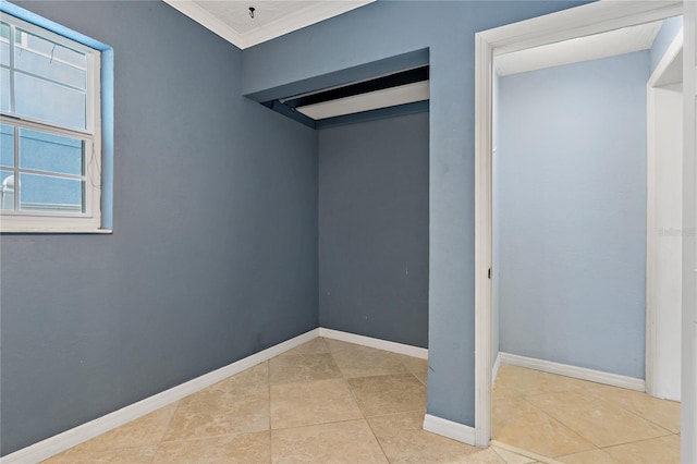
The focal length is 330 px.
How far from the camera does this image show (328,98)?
3.09 metres

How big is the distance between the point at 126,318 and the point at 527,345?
3014 millimetres

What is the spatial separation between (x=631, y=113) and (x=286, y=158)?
2.79 m

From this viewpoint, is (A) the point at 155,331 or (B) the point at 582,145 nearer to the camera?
(A) the point at 155,331

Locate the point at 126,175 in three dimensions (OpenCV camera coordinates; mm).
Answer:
(-1334, -338, 2004)

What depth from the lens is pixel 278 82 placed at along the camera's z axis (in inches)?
99.4

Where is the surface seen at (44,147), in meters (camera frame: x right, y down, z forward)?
(-1.64, -0.45, 1.79)

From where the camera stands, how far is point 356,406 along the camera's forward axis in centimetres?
217

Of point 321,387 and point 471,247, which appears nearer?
point 471,247

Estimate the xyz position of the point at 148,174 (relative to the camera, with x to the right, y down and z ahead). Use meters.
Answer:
(-1.27, -0.36, 2.11)

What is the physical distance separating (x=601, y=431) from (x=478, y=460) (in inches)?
33.3

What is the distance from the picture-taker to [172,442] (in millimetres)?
1804

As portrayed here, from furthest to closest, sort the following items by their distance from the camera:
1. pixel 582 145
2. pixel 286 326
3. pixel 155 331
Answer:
pixel 286 326 → pixel 582 145 → pixel 155 331

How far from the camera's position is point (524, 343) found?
285cm

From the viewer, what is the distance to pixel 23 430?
1.62 metres

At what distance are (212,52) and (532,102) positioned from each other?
258 centimetres

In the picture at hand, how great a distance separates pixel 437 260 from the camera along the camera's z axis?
6.27 ft

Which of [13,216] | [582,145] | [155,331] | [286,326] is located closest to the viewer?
[13,216]

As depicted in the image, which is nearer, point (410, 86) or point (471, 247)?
point (471, 247)

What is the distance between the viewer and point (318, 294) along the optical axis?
12.0 ft

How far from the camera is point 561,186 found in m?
2.70

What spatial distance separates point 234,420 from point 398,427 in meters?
0.98

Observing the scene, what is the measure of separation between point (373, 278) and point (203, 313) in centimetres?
163
